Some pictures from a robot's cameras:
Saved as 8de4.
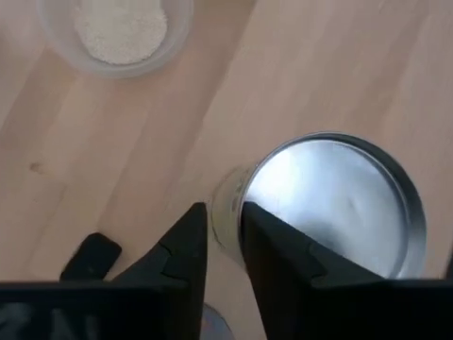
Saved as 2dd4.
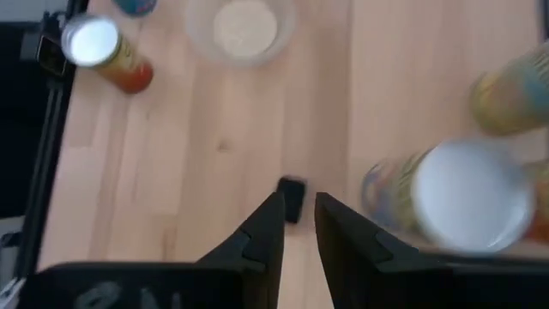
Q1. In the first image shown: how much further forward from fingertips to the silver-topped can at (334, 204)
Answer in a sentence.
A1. That'd be 16 mm.

